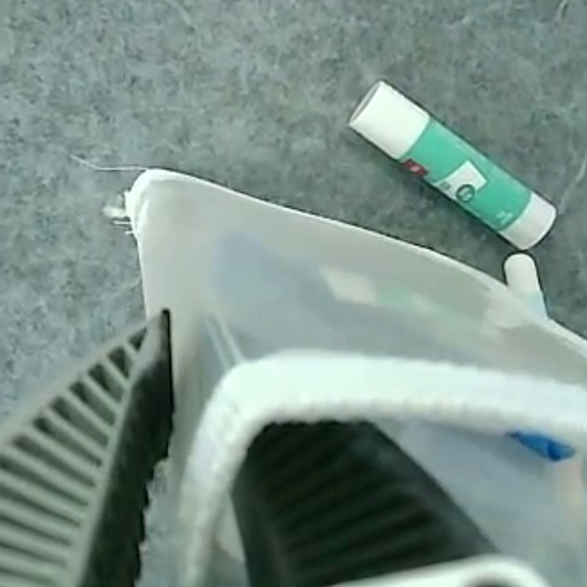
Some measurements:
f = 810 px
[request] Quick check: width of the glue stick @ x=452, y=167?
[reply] 1.8 centimeters
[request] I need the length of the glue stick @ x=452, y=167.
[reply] 8.1 centimeters
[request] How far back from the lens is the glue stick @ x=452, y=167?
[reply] 27.2 centimeters
